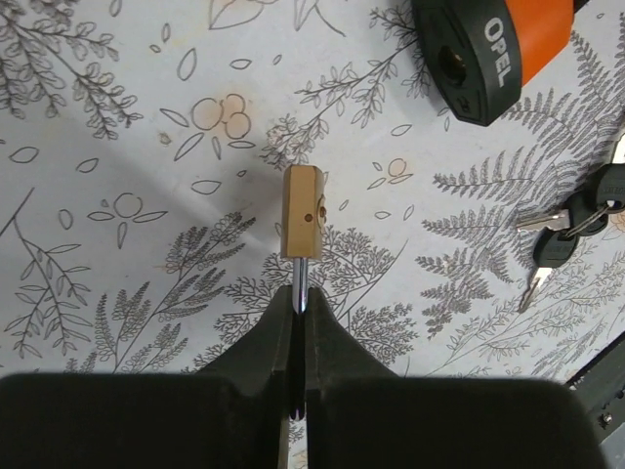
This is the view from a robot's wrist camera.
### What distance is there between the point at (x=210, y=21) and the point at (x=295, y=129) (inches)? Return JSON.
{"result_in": 1.6}

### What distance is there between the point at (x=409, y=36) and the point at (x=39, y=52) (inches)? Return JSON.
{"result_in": 4.2}

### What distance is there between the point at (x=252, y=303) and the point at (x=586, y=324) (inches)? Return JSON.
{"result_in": 9.0}

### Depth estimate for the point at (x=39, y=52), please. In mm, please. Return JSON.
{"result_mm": 102}

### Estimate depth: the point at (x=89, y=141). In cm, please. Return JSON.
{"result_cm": 11.5}

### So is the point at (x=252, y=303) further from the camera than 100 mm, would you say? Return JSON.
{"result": true}

